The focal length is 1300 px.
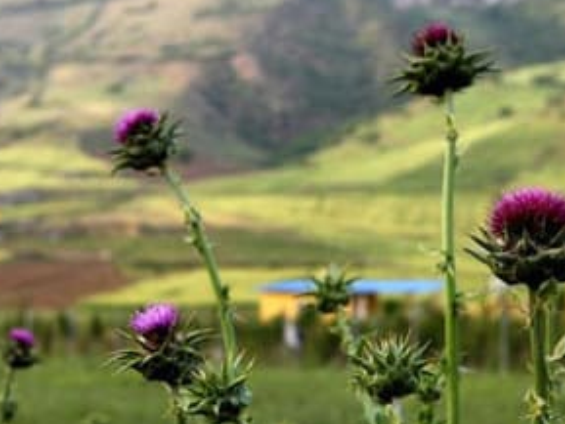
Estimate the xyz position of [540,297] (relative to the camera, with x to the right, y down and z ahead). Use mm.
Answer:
(500, 167, 2547)

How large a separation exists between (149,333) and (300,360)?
37086 millimetres

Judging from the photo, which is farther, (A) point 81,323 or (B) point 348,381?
(A) point 81,323

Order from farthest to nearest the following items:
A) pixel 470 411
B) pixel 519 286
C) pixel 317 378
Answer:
1. pixel 317 378
2. pixel 470 411
3. pixel 519 286

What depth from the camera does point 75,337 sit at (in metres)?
42.6

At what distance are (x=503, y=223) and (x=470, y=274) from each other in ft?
253

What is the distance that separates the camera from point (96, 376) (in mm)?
32882

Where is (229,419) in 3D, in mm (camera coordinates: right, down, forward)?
(-115, 452, 2816)

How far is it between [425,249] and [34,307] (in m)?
69.8

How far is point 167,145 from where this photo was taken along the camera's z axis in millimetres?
3940

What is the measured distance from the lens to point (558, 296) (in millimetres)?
2575

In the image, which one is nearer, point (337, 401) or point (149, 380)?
point (149, 380)

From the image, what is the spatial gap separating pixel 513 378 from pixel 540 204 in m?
31.4

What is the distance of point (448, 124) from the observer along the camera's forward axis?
125 inches

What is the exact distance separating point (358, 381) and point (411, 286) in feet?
194

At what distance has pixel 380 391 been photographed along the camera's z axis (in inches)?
118

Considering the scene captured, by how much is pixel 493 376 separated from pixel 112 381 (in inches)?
400

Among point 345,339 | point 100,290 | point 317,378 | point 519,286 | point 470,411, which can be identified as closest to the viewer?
point 519,286

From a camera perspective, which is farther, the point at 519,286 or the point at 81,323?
the point at 81,323

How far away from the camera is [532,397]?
2393 millimetres

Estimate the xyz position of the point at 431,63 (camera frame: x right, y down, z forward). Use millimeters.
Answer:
(413, -414, 3665)

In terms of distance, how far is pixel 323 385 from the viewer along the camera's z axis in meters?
29.9

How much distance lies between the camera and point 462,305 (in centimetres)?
309
